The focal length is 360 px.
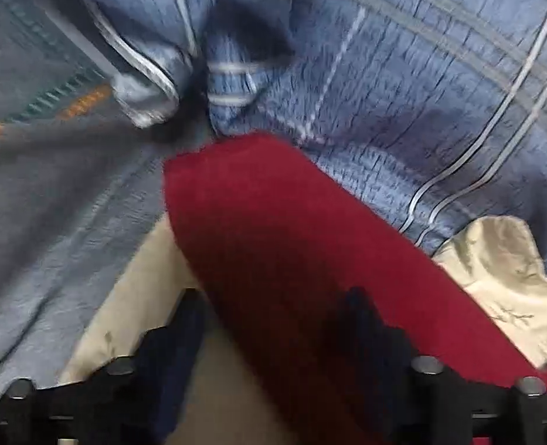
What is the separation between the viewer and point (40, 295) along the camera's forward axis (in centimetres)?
9.4

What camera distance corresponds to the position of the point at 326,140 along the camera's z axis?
169 millimetres

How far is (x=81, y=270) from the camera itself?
0.338ft

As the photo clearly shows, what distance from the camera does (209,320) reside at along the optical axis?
0.104 meters

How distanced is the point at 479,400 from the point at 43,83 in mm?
138

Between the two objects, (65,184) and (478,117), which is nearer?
(65,184)

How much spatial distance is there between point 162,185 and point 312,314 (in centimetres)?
7.1

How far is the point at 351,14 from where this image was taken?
132 mm

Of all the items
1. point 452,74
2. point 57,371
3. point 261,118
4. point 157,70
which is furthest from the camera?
point 261,118

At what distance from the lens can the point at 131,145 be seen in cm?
12.2

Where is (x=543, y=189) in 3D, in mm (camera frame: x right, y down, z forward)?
(132, -14, 140)

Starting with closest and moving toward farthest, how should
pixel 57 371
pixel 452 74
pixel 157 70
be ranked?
1. pixel 57 371
2. pixel 157 70
3. pixel 452 74

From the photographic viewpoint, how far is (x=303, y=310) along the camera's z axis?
0.357 ft

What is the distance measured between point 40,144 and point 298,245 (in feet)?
0.290

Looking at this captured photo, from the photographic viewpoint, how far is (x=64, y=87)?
90 millimetres

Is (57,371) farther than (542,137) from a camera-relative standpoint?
No

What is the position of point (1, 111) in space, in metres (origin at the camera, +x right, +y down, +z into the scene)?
(-0.073, -0.029, 0.074)

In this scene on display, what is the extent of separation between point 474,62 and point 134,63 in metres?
0.131

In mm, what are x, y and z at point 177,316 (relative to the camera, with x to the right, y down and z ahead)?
(-26, 26, 93)

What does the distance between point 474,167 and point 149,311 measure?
15.2 centimetres

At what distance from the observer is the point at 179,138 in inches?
5.55

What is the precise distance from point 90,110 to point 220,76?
60 mm
